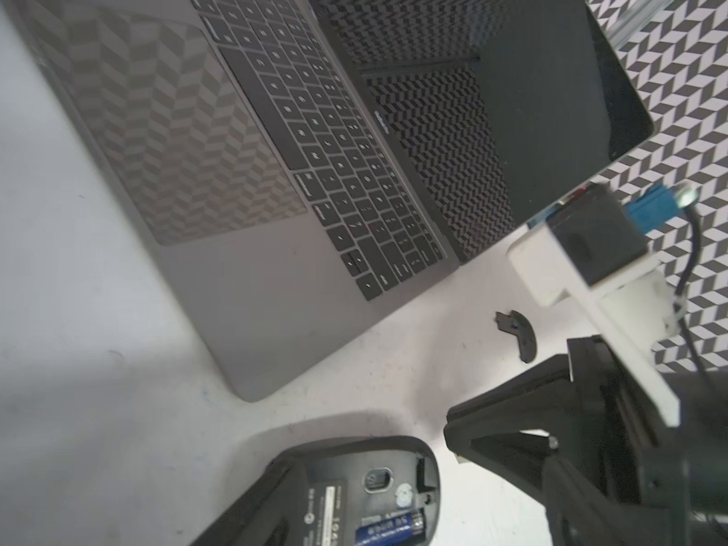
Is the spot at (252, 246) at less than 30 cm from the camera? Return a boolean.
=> true
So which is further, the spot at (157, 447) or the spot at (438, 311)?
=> I think the spot at (438, 311).
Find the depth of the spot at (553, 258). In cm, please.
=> It's about 11.5 cm away.
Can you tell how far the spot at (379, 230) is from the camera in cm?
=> The camera is 25.3 cm from the spot at (379, 230).
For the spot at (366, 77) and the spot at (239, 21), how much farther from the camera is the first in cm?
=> Roughly 5.4 cm.
